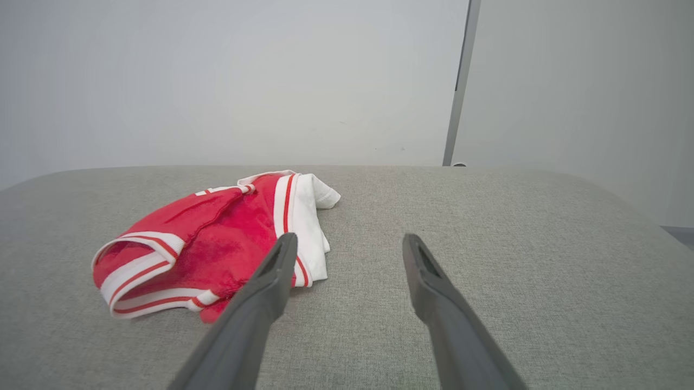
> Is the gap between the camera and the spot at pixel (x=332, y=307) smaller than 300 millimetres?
Yep
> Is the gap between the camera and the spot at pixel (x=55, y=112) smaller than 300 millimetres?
Nope
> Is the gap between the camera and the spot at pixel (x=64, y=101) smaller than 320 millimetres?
Nope
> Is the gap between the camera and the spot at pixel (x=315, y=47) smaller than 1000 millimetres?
Yep
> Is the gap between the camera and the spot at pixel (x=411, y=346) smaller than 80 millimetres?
Nope
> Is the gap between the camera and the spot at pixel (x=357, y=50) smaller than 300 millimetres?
Nope
